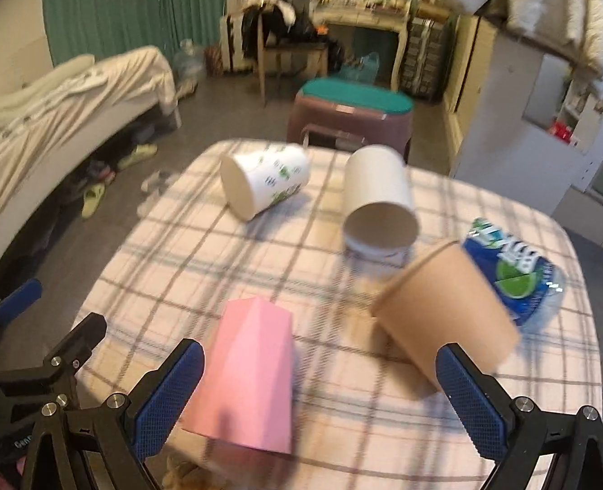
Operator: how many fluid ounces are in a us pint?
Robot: 16 fluid ounces
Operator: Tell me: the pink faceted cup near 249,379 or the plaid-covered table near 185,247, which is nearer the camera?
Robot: Going with the pink faceted cup.
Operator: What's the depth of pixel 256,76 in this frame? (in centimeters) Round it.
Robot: Somewhere near 225 centimetres.
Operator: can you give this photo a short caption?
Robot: a robot gripper reaches over a checked tablecloth with several cups and a bottle lying on it.
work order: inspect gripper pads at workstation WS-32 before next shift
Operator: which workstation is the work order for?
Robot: WS-32
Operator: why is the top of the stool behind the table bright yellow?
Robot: it isn't yellow, it's teal green
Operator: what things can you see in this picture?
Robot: there are some cups, a bottle, a table with a checked cloth, a stool, a bed, some shoes and a black gripper.
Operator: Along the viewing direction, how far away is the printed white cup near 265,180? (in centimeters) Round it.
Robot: The depth is 26 centimetres.
